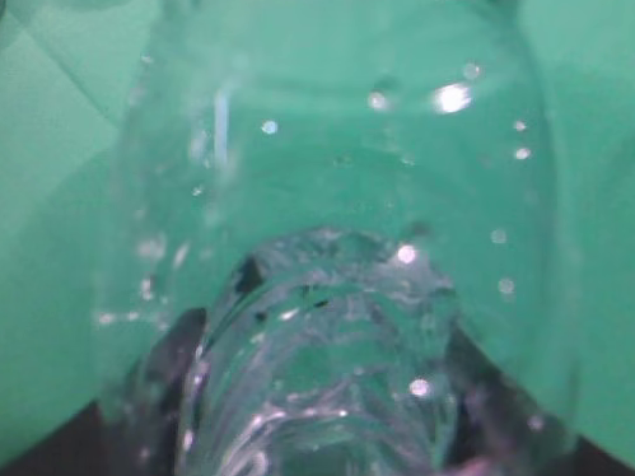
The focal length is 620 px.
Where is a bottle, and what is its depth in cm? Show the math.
Pixel: (342, 133)
Opposite edges: (115, 187), (556, 192)
Size in pixels = sqrt((556 - 115)^2 + (192 - 187)^2) = 441 px
True size: about 17.3 cm
Distance = focal length * true size / size in pixels = 620 * 17.3 / 441 = 24.3 cm
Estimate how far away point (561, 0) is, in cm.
34.7
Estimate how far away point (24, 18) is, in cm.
30.5
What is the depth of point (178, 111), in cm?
27.0
